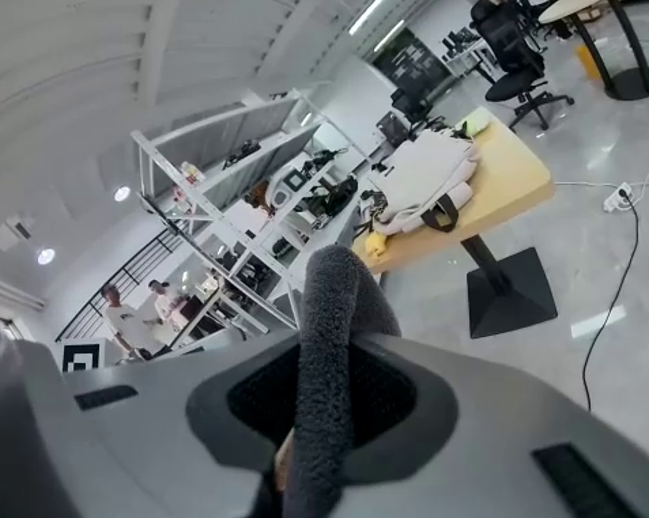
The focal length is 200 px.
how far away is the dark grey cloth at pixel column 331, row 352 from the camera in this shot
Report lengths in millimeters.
The camera is 85 mm from the dark grey cloth at pixel column 331, row 352.

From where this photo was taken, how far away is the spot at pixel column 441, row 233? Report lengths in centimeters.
38.3 cm or so.

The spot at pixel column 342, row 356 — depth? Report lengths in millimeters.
Maybe 85 mm.

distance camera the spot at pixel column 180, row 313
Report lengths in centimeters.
It's 235.0 cm away.

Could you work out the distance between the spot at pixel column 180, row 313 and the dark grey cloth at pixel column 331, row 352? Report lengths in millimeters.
Best guess: 3007 mm.

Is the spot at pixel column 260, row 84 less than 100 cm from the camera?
No

